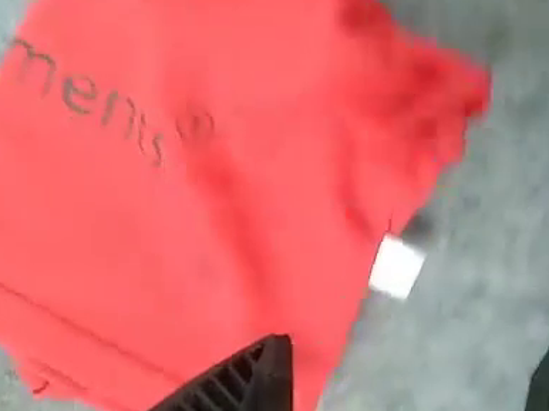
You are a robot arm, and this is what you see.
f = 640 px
<question>How much distance separates the camera from the white tag? Roughly is fine.</question>
<answer>9 in</answer>
